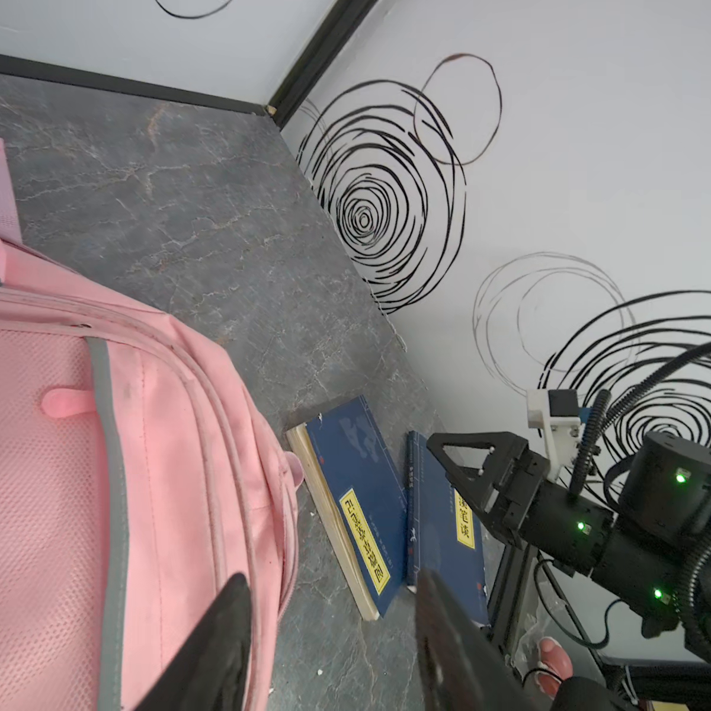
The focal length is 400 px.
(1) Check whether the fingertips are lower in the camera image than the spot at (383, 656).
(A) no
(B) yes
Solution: (A)
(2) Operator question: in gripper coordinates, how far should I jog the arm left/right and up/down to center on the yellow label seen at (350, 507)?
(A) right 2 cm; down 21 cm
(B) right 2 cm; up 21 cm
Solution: (A)
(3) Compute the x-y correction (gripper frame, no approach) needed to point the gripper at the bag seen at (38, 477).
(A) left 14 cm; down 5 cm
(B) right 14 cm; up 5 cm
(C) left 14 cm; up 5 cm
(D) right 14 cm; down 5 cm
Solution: (A)
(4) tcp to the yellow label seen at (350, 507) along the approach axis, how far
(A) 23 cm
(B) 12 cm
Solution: (A)
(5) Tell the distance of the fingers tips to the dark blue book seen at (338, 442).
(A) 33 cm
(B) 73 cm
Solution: (A)
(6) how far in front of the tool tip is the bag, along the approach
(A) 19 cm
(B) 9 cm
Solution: (B)
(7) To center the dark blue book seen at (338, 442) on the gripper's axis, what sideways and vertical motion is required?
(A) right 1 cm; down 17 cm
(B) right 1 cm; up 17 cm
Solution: (A)
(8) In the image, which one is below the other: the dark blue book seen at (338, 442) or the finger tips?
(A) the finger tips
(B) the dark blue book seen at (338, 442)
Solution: (A)
